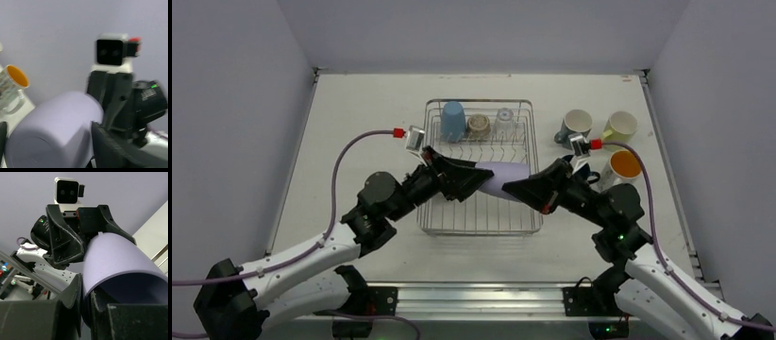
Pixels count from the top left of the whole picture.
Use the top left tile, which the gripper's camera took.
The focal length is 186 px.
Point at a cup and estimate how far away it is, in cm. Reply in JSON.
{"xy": [50, 141], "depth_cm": 12.8}
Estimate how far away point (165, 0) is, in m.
0.584
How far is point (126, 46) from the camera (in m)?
0.259
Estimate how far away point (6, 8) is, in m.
0.730
